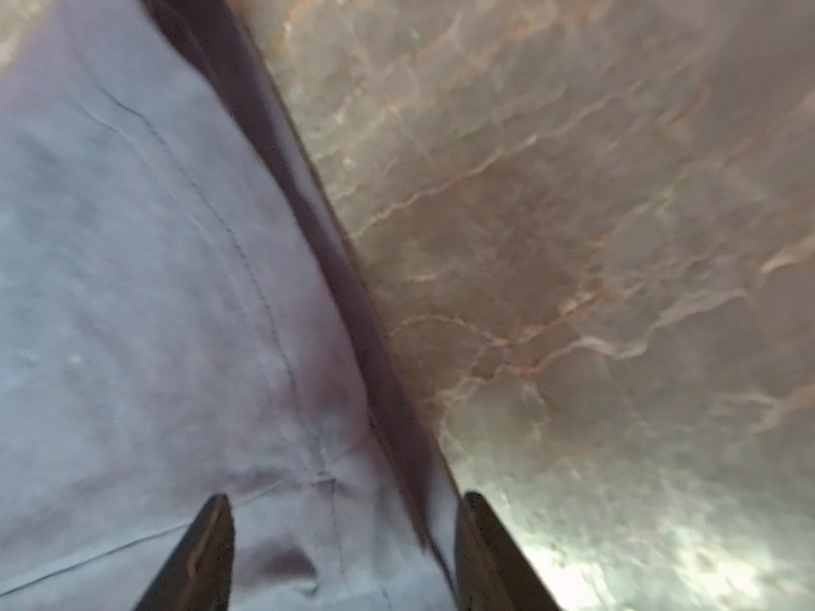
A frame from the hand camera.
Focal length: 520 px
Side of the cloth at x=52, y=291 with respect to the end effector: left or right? Left.
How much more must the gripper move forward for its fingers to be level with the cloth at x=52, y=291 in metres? About 0.05 m.
